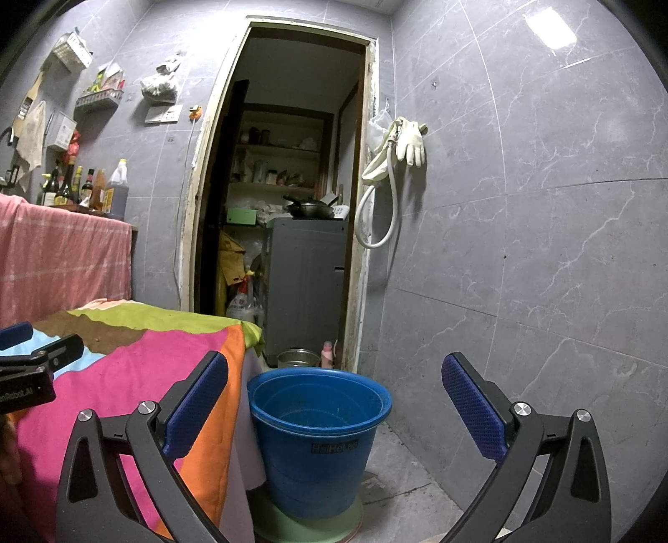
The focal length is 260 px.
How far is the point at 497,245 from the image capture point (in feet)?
1.720

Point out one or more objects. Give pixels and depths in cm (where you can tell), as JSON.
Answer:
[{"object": "blue bucket", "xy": [320, 435], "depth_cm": 31.3}, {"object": "grey washer", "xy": [307, 288], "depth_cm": 139.2}, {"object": "wok", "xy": [311, 207], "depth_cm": 156.1}, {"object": "pale green disc", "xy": [309, 526]}, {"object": "open doorway", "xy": [284, 188], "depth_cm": 217.2}]

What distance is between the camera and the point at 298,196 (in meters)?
2.221

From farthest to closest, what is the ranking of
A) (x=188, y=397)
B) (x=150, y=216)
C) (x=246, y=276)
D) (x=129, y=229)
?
(x=246, y=276) > (x=150, y=216) > (x=129, y=229) > (x=188, y=397)

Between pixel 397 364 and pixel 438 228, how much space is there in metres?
0.533

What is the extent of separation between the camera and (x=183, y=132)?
0.803 metres

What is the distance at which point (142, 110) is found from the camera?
0.716 m

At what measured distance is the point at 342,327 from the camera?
115.9 centimetres

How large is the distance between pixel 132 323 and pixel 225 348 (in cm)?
24.9

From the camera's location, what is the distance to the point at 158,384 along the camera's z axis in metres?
0.237

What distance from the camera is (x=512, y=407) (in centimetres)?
6.4

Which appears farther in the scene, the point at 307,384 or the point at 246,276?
the point at 246,276

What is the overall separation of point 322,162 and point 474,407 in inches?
93.99

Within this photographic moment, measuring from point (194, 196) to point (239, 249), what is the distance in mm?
1004

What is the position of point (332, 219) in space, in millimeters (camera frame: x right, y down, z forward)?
(8, -369, 1572)

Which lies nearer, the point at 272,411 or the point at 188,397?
the point at 188,397

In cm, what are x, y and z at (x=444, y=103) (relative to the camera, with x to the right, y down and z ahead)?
(39.5, -60.9, 67.9)

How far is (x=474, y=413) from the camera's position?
0.077 meters
